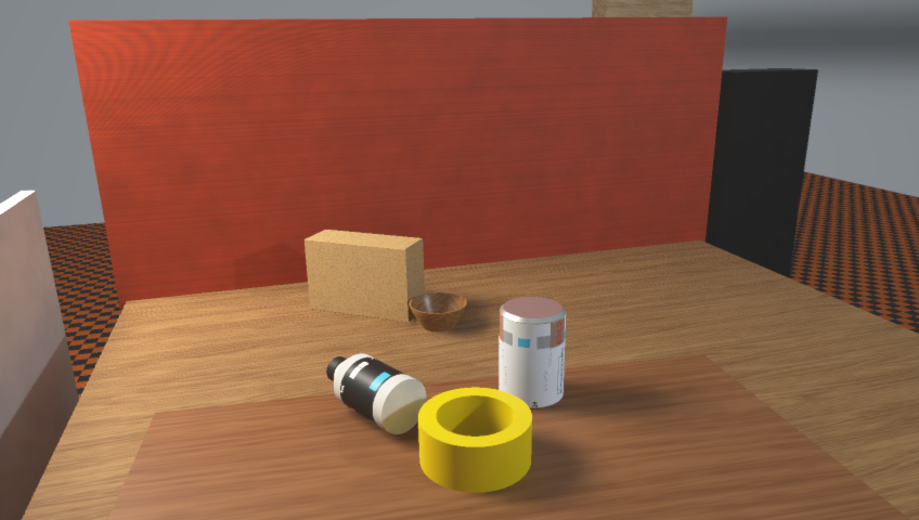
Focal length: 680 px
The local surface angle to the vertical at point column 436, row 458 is 0 deg.
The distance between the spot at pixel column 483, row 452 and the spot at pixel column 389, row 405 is 13 cm.
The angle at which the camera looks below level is 18 deg.
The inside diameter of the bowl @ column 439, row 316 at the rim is 8 cm.
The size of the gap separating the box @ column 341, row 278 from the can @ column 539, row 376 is 24 cm.
